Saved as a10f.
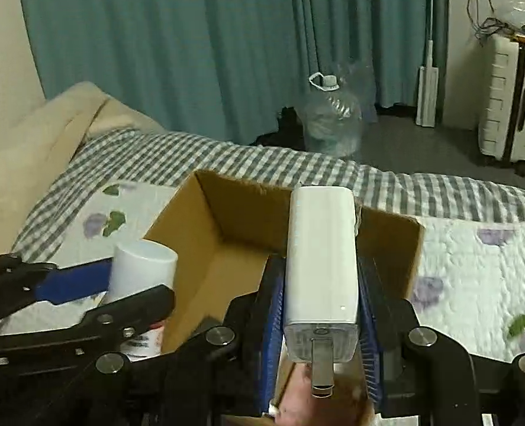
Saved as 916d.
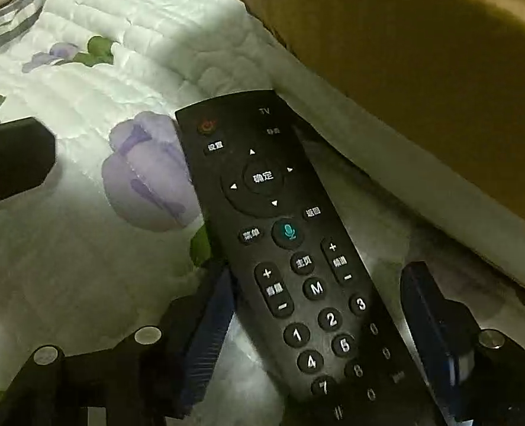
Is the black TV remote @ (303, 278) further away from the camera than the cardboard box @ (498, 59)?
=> Yes.
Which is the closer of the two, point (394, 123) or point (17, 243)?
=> point (394, 123)
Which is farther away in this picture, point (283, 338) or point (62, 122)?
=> point (62, 122)
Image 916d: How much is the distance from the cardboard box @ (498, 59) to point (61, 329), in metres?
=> 0.13
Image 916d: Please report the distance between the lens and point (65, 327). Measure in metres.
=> 0.10
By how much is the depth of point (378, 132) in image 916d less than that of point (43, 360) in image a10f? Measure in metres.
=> 0.02
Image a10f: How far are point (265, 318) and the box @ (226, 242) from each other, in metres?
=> 0.34
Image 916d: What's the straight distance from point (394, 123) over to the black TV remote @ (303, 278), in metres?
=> 0.06
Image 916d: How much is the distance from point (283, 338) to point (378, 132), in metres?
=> 0.07
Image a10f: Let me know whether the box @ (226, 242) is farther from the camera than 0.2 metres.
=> Yes.
